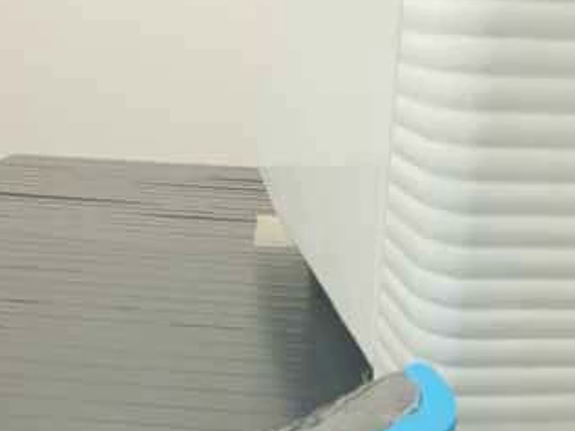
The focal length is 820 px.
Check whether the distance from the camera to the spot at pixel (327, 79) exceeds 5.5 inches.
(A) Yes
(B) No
A
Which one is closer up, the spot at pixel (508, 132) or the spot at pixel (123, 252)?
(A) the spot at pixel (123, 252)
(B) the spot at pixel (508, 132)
B
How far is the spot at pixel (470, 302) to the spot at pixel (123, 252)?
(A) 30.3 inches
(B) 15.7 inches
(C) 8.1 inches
B
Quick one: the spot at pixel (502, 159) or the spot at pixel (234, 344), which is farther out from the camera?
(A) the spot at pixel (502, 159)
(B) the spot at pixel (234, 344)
B
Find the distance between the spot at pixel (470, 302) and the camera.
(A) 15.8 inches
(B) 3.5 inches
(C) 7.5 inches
C
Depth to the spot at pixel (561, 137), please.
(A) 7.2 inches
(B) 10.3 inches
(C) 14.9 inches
A
